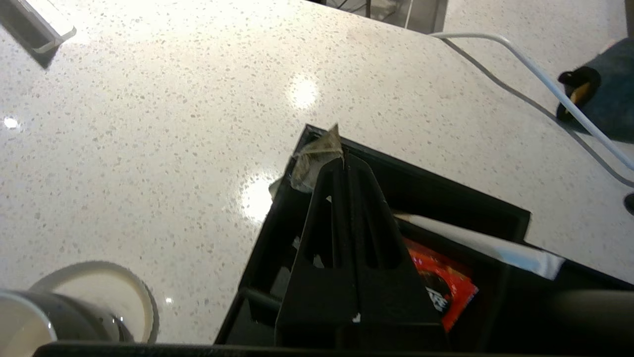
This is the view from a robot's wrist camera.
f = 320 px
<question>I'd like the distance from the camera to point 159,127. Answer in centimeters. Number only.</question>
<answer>30.6</answer>
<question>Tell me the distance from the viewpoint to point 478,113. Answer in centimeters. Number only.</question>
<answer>35.0</answer>
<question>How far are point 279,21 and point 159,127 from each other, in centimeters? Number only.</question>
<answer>17.7</answer>
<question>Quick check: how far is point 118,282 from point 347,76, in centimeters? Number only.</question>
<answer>28.9</answer>
